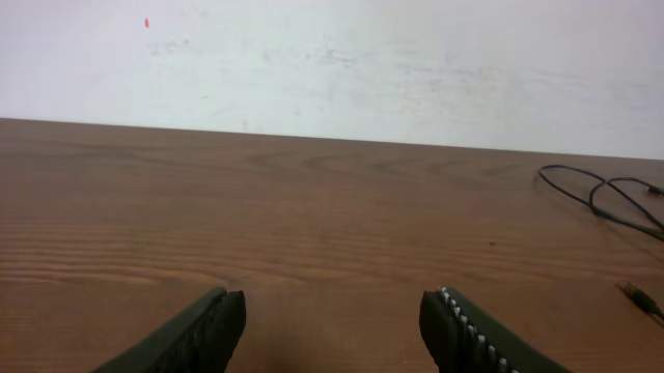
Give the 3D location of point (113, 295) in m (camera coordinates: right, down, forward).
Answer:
(-0.188, 0.093, 0.284)

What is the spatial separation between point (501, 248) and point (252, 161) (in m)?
0.365

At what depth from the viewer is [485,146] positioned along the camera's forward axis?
0.668 meters

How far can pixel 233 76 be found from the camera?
550 mm

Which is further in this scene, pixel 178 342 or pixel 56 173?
pixel 56 173

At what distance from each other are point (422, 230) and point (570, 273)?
16.9 centimetres

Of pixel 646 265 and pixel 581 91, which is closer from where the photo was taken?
pixel 646 265

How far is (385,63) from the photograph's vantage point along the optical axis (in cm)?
56.6

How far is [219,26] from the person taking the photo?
51.2 cm

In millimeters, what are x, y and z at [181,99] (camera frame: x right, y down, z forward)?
(-257, -146, 560)

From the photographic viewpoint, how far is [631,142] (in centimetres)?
70.4

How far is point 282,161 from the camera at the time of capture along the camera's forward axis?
0.530 m

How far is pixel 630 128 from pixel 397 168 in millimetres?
529

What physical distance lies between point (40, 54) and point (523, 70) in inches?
30.99

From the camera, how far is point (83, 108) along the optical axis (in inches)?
21.63

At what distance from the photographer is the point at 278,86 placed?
566 millimetres

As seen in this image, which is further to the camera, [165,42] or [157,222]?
[165,42]

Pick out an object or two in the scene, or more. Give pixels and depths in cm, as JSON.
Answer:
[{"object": "pale wall", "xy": [332, 62], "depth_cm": 55.6}]
